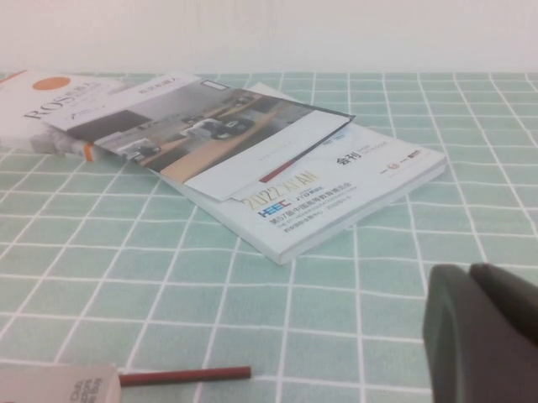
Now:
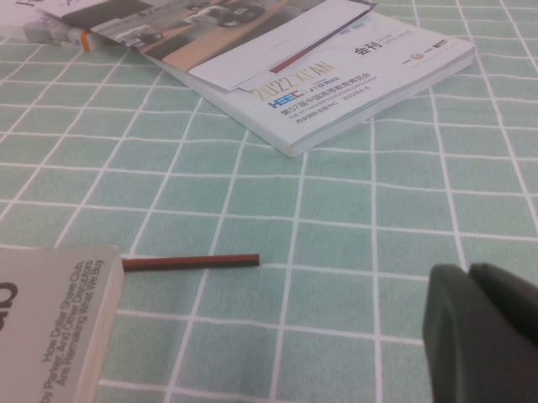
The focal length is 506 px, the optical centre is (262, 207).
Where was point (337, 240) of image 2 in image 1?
[325, 350]
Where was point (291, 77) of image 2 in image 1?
[279, 187]
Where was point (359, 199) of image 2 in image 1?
[345, 307]
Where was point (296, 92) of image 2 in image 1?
[283, 202]
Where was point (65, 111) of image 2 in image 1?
[67, 221]
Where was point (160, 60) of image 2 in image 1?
[158, 171]
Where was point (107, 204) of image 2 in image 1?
[105, 316]
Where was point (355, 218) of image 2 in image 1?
[341, 327]
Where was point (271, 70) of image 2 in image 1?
[260, 180]
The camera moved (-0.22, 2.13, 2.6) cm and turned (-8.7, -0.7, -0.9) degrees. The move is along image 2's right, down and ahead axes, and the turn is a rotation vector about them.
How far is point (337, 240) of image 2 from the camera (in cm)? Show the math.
Same point in image 1: (325, 350)
Lens distortion: small
Without the rotation = (325, 350) rotated by (8.7, 0.7, 0.9) degrees = (328, 271)
Parallax in y = 271 - 240 = 31 px
Pixels from centre = 271 - 207 = 64 px
Depth = (focal length * move down - pixels from centre * move ahead) / parallax = (506 * 2.13 - 64 * 2.6) / 31 = (1077.78 - 166.4) / 31 = 911.38 / 31 = 29.4 cm
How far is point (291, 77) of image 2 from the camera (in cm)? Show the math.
Same point in image 1: (279, 187)
Lens distortion: small
Without the rotation = (279, 187) rotated by (8.7, 0.7, 0.9) degrees = (286, 109)
Parallax in y = 109 - 77 = 32 px
Pixels from centre = 109 - 207 = -98 px
Depth = (focal length * move down - pixels from centre * move ahead) / parallax = (506 * 2.13 - (-98) * 2.6) / 32 = (1077.78 - (-254.8)) / 32 = 1332.58 / 32 = 41.6 cm
